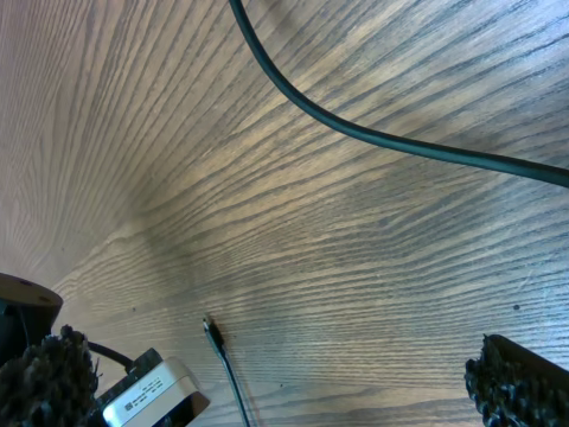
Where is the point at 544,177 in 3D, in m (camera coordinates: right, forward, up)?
(0.080, 0.115, 0.011)

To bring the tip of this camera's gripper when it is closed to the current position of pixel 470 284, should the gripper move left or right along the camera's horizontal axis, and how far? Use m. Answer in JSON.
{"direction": "right", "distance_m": 0.075}

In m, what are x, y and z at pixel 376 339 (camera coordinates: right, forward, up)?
(0.049, 0.202, -0.067)

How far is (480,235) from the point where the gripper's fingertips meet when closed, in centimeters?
9.3

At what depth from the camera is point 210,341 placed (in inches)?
12.23

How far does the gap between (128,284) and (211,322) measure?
12.5cm

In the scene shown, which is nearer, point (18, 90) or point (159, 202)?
point (159, 202)

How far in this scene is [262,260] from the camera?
23.6 cm

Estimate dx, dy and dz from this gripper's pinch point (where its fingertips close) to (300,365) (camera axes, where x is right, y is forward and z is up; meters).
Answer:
(0.009, 0.161, -0.067)

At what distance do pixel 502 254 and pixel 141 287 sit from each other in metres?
0.32

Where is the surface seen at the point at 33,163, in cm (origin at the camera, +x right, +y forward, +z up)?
(-27.2, 42.0, 5.5)

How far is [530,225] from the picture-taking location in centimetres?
13.4

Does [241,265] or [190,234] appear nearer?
[241,265]

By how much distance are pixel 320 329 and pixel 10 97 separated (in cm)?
38.7

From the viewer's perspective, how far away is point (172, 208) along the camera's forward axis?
0.911ft

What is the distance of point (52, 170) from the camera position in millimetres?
393

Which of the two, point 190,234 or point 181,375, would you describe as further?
point 190,234

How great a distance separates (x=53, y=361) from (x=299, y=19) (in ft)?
0.48

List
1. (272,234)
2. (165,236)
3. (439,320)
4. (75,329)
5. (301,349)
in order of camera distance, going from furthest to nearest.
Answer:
(75,329), (165,236), (301,349), (272,234), (439,320)

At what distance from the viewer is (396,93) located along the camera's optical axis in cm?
14.5

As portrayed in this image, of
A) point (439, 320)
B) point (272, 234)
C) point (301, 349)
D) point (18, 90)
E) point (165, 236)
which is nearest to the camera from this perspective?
point (439, 320)

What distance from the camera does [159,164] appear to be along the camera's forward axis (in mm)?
265

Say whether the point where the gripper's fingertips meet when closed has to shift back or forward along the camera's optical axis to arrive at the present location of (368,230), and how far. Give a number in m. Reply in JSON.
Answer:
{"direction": "forward", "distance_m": 0.084}

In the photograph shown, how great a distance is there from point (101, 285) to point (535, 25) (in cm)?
45.1

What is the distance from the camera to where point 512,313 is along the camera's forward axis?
0.492ft

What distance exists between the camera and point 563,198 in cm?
12.4

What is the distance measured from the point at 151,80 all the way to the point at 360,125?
0.14 m
